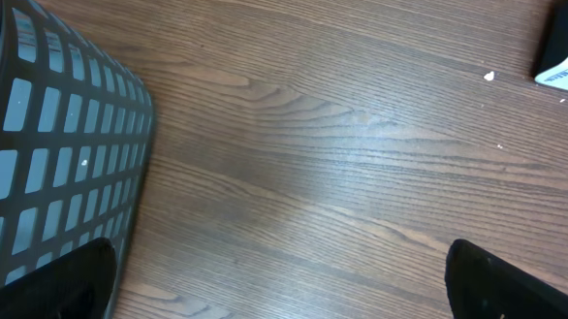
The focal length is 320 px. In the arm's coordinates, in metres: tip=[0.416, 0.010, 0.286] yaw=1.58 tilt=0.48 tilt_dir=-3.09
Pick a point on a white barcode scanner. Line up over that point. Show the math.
White barcode scanner: at (562, 63)
Spot straight below the gripper: (280, 178)
Gap right in the image ≈ 0.291 m
Gap up in the image ≈ 0.126 m
Image right, in the arm's axes = (cos(yaw), sin(yaw)) = (cos(1.58), sin(1.58)) = (-0.009, 1.000)
Image up, in the arm's axes = (-sin(yaw), cos(yaw)) = (-1.000, -0.009)
Move = gap right × image right + gap up × image up = 0.291 × (-0.009, 1.000) + 0.126 × (-1.000, -0.009) = (-0.129, 0.290) m
Target = tip + move = (0.416, 0.010) + (-0.129, 0.290) = (0.287, 0.300) m
Distance to move = √((-0.129)² + 0.290²) = 0.317 m
Lined up before moving (within 0.02 m)? 0.317 ≥ 0.02, so no
